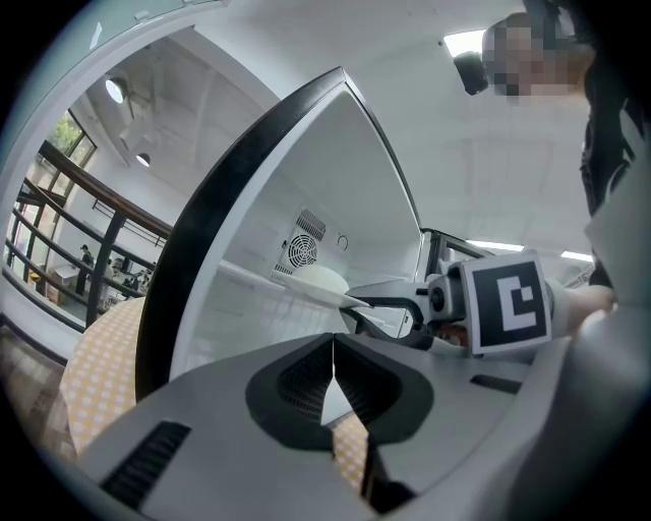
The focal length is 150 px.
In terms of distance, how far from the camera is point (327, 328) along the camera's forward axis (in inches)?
16.86

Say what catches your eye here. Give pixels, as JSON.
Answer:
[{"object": "plate", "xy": [304, 285]}]

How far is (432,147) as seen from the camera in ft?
0.584

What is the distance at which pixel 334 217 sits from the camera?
0.412 meters

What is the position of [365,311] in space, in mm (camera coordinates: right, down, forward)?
(98, 135, 379)

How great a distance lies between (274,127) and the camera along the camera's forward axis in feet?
0.269

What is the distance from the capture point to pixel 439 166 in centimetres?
20.1

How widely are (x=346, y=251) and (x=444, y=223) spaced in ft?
0.923

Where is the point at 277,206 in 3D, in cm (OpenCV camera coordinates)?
(-10.6, -11.3, 30.5)

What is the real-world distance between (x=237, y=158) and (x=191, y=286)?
7.5cm

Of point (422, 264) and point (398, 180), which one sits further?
point (422, 264)

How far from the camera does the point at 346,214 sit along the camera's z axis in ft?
1.260

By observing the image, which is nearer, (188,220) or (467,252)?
(188,220)

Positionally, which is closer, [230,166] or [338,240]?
[230,166]

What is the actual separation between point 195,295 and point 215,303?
0.226 metres

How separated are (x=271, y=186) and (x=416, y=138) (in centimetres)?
27.6

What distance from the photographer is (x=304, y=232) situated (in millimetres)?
360

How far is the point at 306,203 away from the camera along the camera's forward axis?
35.4 cm
